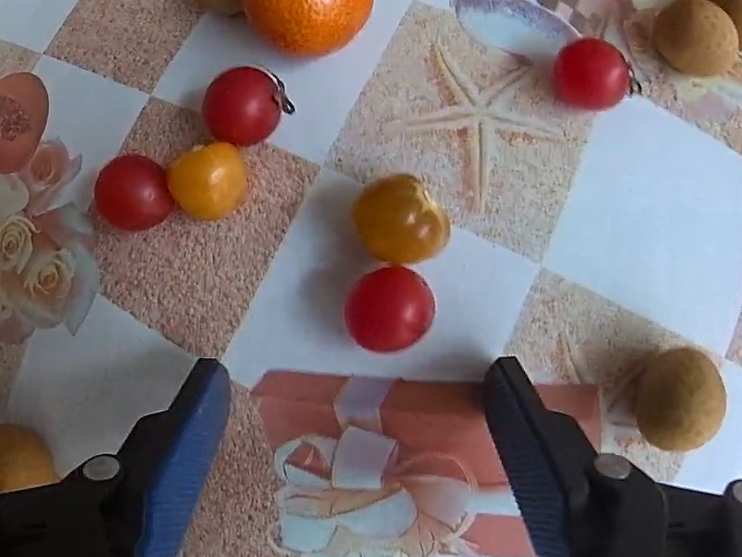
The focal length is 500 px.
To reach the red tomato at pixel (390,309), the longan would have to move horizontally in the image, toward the left.
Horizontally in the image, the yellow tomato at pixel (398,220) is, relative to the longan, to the left.
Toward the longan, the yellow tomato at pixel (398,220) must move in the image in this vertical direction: down.
